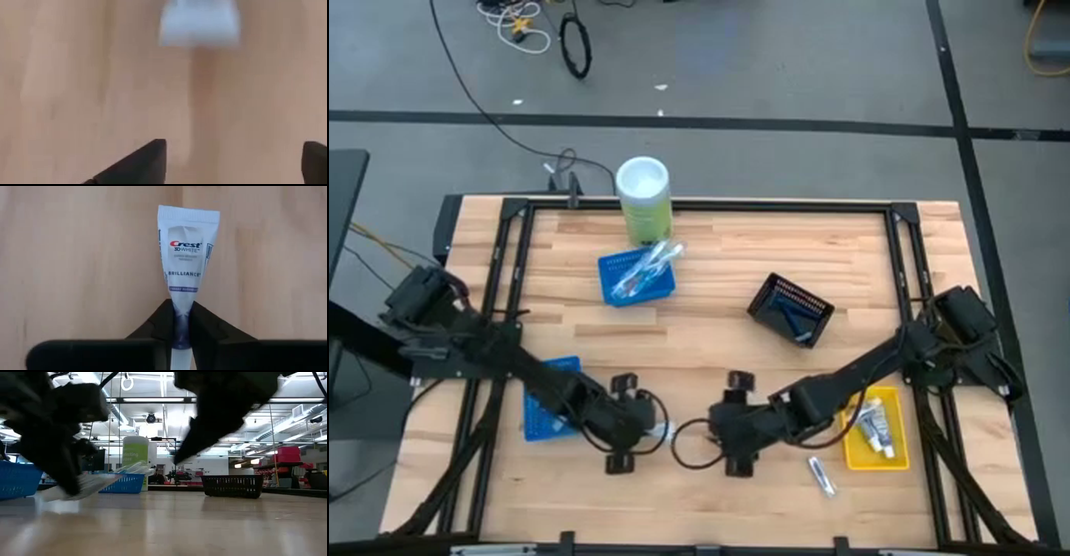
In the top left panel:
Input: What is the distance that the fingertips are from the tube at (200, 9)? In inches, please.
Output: 3.0 in
